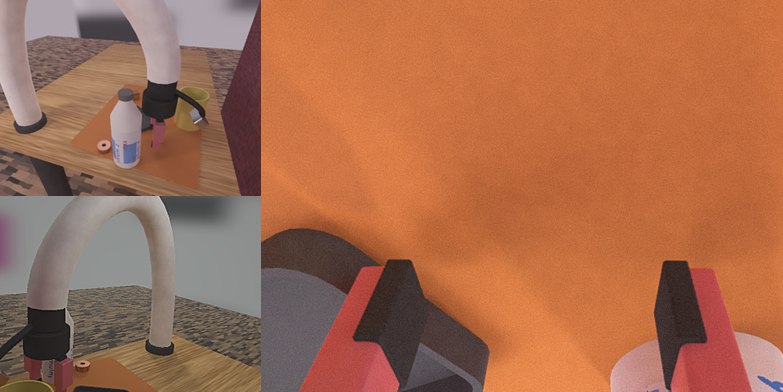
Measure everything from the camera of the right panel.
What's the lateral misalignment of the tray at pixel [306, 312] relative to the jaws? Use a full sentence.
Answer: For the fingers to line up with the tray at pixel [306, 312], the hand should shift 0.076 m left.
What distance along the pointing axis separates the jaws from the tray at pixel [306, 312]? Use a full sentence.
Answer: Projected onto the approach axis, the distance from the fingertips to the tray at pixel [306, 312] comes to 0.011 m.
